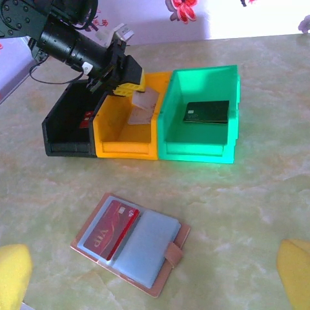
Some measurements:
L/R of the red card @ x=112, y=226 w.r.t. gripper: left
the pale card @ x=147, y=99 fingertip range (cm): 42
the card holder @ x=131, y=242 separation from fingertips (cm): 28
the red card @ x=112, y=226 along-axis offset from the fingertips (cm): 24
